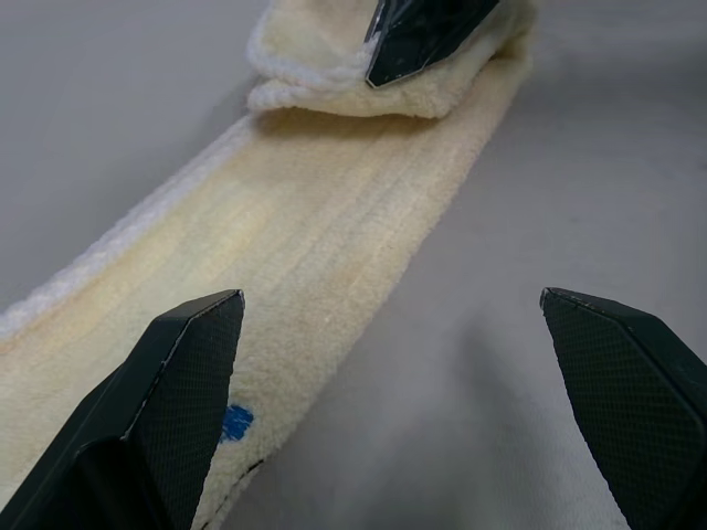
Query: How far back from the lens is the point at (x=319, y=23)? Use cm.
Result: 21.3 cm
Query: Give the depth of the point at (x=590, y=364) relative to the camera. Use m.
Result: 0.084 m
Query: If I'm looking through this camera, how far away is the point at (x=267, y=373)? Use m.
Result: 0.126 m
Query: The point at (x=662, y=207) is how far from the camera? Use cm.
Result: 15.5 cm
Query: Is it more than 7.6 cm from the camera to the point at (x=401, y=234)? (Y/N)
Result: Y
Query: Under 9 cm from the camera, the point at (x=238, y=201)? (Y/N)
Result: N
